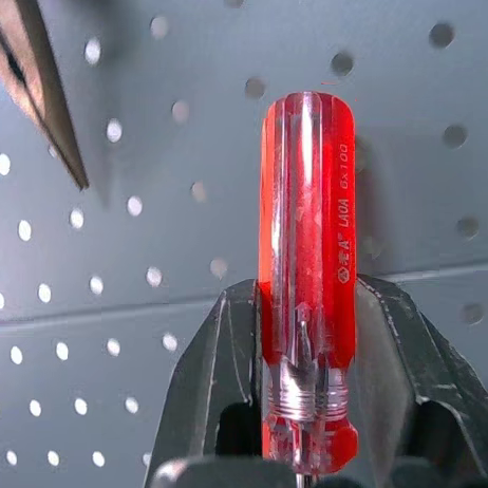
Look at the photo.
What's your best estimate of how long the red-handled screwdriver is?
around 3.6 inches

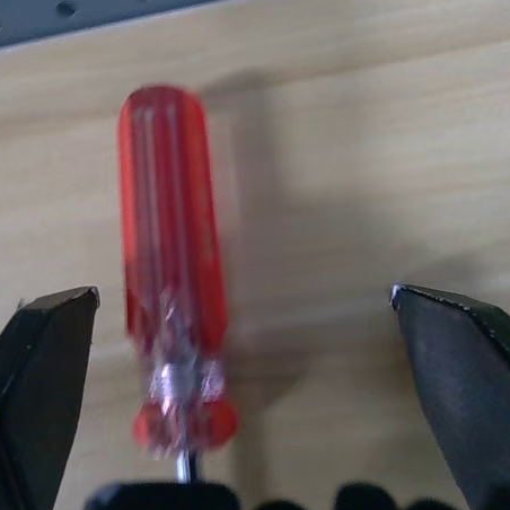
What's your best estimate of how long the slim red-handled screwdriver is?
around 3.4 inches

